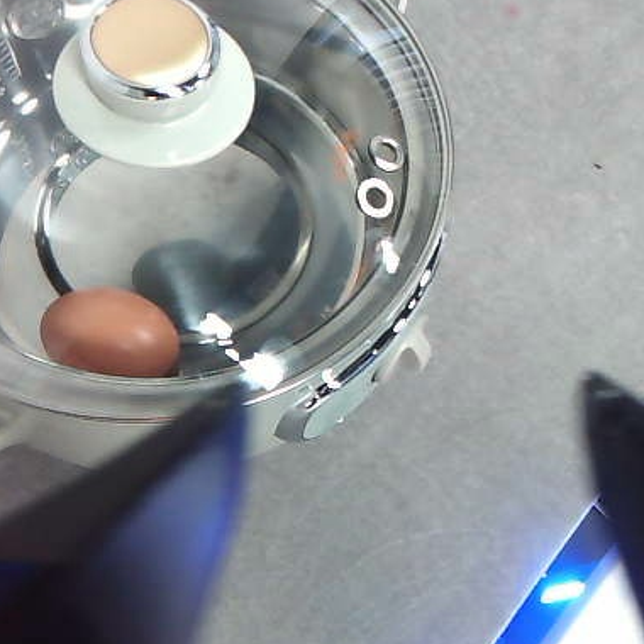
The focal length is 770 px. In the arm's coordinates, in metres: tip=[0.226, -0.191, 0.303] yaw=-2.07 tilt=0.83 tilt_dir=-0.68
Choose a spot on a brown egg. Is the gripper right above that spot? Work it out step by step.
Brown egg: at (107, 333)
Spot straight below the gripper: (305, 548)
Offset right in the image: about -0.092 m
Offset up in the image: about 0.075 m
Image right, in the arm's axes = (cos(yaw), sin(yaw)) = (cos(-2.07), sin(-2.07)) = (-0.479, -0.878)
Image up, in the arm's axes = (-sin(yaw), cos(yaw)) = (0.878, -0.479)
Move = offset right * image right + offset up * image up = -0.092 * (-0.479, -0.878) + 0.075 * (0.878, -0.479) = (0.110, 0.045) m
Target = tip + move = (0.226, -0.191) + (0.110, 0.045) = (0.336, -0.146) m
Distance to move = sqrt(0.110^2 + 0.045^2) = 0.119 m
Lined up (within 0.02 m)? 0.119 >= 0.02, so no
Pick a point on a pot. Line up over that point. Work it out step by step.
Pot: at (370, 380)
Spot straight below the gripper: (305, 548)
Offset right in the image: about 0.019 m
Offset up in the image: about 0.063 m
Image right, in the arm's axes = (cos(yaw), sin(yaw)) = (cos(-2.07), sin(-2.07)) = (-0.479, -0.878)
Image up, in the arm's axes = (-sin(yaw), cos(yaw)) = (0.878, -0.479)
Move = offset right * image right + offset up * image up = 0.019 * (-0.479, -0.878) + 0.063 * (0.878, -0.479) = (0.046, -0.047) m
Target = tip + move = (0.226, -0.191) + (0.046, -0.047) = (0.272, -0.238) m
Distance to move = sqrt(0.046^2 + (-0.047)^2) = 0.066 m
Lined up before the move (within 0.02 m)? 0.066 >= 0.02, so no
